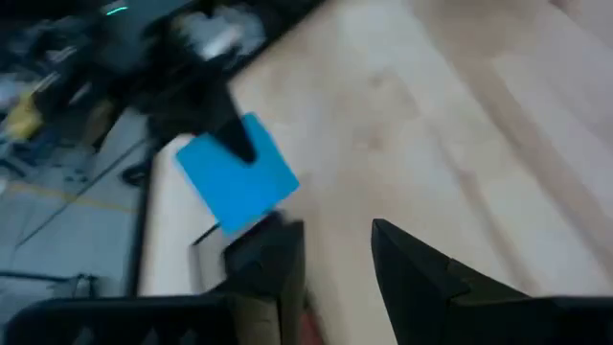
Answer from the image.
How far do the fingertips need to slide left or right to match up with the notepad in meters? Reply in plain English.
Answer: Roughly 0.06 m to the left.
Tell me whether the jaws would still fall short of the notepad once pushed 0.068 m along their axis.
Answer: yes
